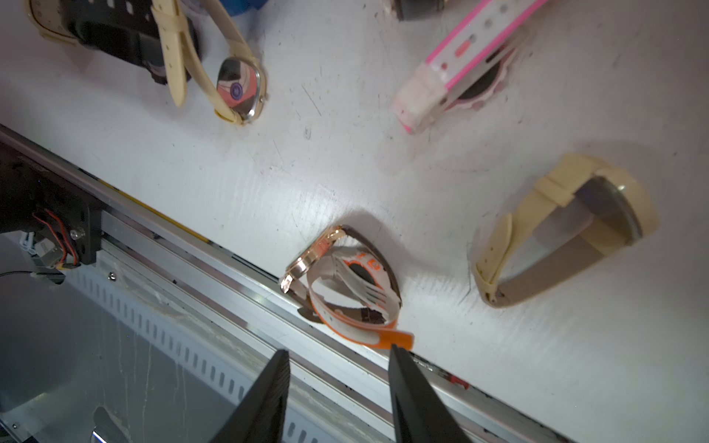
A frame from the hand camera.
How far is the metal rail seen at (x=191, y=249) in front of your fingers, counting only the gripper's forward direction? 120mm.
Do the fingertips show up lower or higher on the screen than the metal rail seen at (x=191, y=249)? Lower.
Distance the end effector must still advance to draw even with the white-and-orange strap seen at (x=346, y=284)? 55mm.
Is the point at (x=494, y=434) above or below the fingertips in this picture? Below.
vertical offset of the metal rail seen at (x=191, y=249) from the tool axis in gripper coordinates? 29mm down.
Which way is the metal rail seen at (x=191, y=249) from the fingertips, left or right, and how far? 134mm left.
